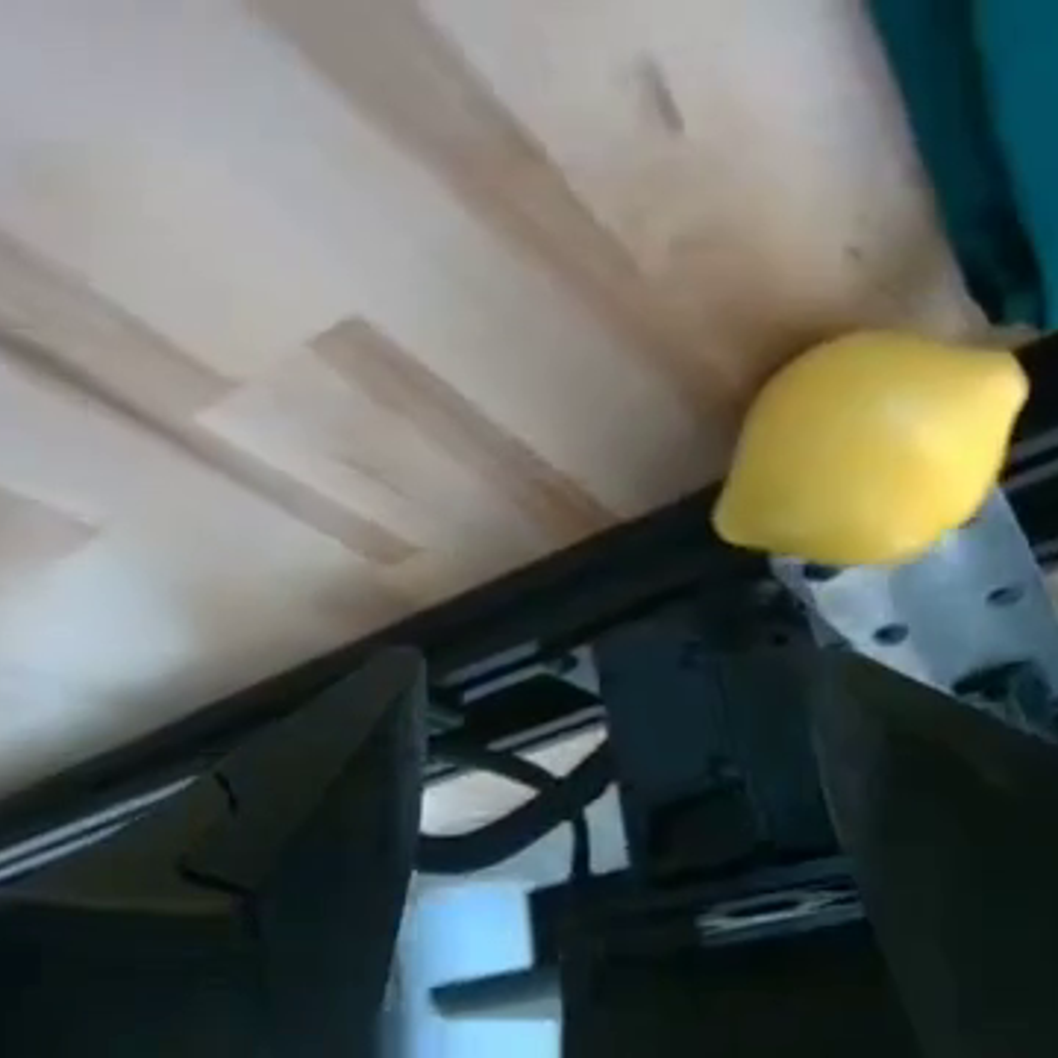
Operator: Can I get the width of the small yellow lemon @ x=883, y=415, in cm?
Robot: 4.7
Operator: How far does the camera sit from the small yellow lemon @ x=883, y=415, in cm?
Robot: 16.5
